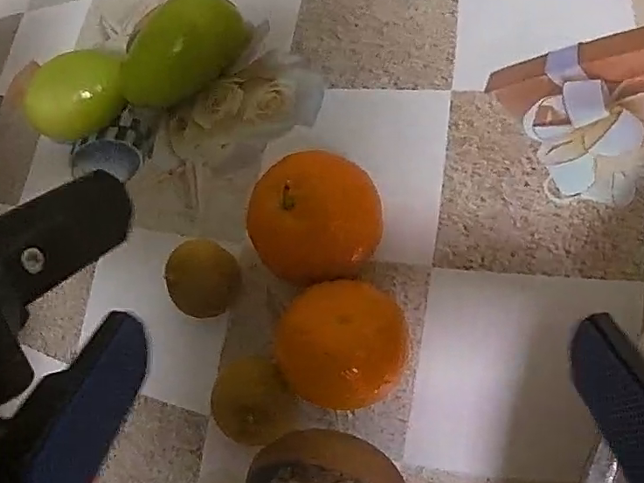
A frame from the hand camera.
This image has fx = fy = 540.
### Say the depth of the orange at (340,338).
13.0 cm.

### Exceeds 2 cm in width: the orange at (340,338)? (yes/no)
Yes.

